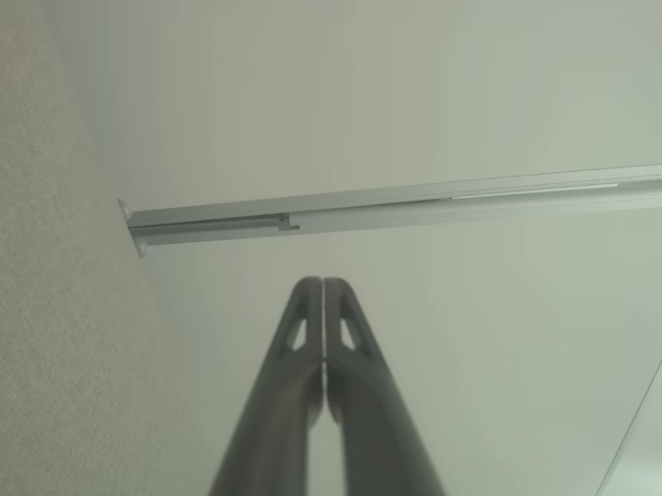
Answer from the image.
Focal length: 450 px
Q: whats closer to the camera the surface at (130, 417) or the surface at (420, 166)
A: surface at (130, 417)
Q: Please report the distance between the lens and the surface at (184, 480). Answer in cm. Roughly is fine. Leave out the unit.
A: 51
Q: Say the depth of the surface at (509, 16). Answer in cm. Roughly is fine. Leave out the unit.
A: 54
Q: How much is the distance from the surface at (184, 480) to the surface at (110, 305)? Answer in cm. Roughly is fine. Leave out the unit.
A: 26
